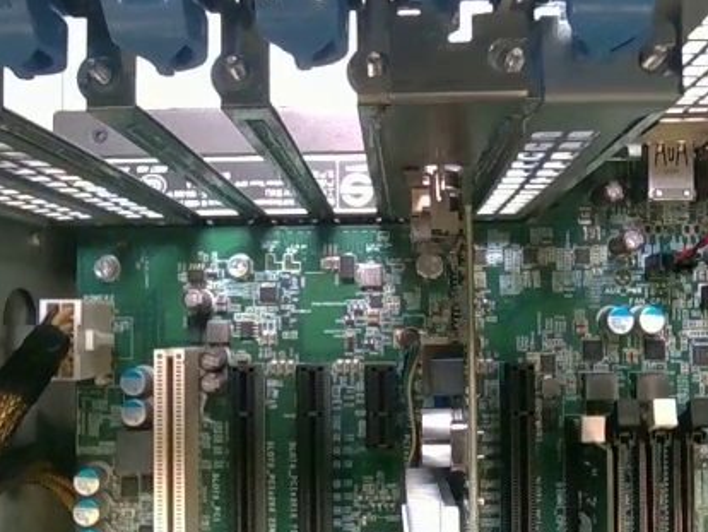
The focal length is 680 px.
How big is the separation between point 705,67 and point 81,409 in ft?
0.64

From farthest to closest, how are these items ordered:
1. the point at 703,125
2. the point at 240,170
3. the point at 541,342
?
the point at 541,342, the point at 703,125, the point at 240,170

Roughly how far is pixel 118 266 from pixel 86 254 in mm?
11

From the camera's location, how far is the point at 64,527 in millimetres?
210

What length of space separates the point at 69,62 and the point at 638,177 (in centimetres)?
15.5

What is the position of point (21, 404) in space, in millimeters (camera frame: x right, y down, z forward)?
(-73, 30, 148)

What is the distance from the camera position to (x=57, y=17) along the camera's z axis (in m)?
0.10

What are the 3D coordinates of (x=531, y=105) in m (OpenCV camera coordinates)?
(0.027, -0.024, 0.101)

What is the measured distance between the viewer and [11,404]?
0.480 feet

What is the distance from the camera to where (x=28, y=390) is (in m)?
0.15

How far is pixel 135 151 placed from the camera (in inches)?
5.26

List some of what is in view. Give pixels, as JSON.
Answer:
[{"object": "gpu", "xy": [467, 454]}]

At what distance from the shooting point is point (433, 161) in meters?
0.14

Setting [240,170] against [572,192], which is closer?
[240,170]

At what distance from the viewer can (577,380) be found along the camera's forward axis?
201 millimetres

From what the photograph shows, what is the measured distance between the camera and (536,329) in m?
0.20

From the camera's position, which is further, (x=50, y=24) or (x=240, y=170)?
(x=240, y=170)
